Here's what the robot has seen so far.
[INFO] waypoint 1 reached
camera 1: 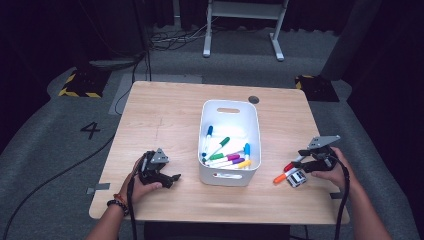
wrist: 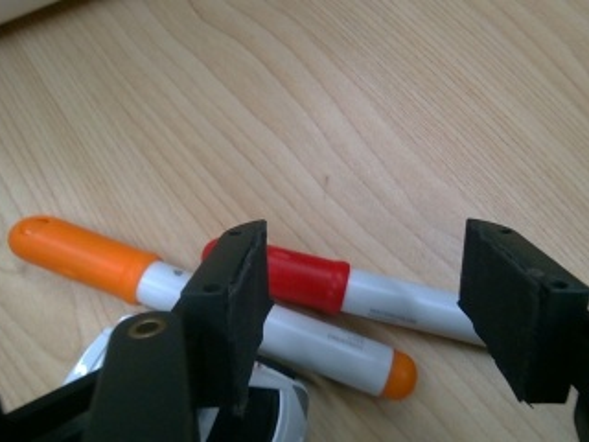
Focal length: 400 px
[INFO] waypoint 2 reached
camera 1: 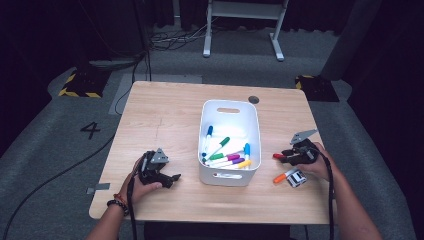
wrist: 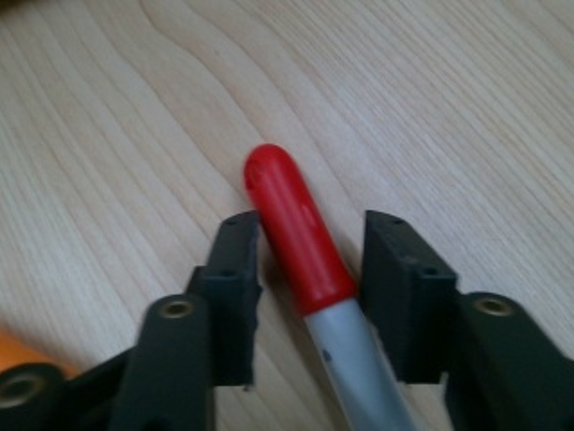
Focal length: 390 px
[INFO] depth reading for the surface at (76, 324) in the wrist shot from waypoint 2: 4.2 in
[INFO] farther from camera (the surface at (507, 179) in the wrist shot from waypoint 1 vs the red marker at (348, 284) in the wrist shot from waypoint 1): the surface at (507, 179) in the wrist shot from waypoint 1
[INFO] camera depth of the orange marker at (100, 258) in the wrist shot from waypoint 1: 5.2 in
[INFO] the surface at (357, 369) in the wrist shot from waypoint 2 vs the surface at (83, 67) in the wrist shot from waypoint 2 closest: the surface at (357, 369) in the wrist shot from waypoint 2
